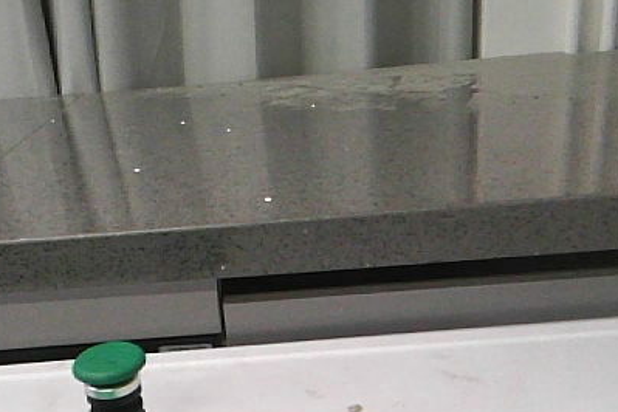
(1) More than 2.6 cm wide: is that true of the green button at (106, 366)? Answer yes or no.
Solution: yes
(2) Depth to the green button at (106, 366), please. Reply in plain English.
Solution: Relative to the camera, the green button at (106, 366) sits at a depth of 392 mm.
